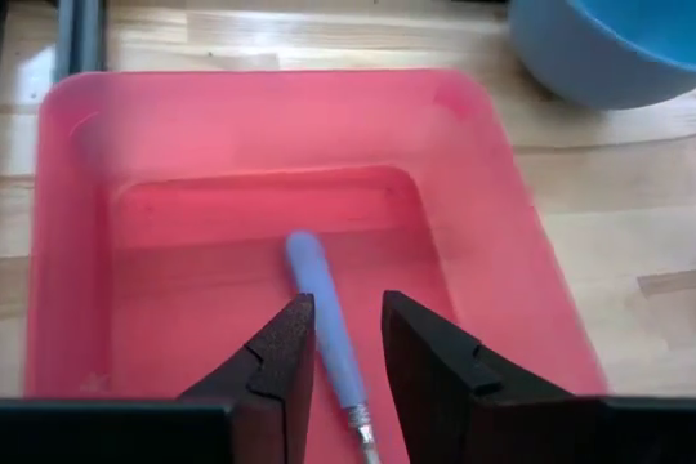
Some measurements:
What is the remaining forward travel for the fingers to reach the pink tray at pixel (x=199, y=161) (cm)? 11.5
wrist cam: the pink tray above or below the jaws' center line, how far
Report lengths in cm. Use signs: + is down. -1.8
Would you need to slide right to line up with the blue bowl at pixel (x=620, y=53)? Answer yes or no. yes
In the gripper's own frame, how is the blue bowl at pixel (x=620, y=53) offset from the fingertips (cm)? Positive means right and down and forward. (15.6, -7.2, 14.7)
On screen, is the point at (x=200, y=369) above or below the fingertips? below
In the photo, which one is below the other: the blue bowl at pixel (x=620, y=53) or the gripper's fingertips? the gripper's fingertips
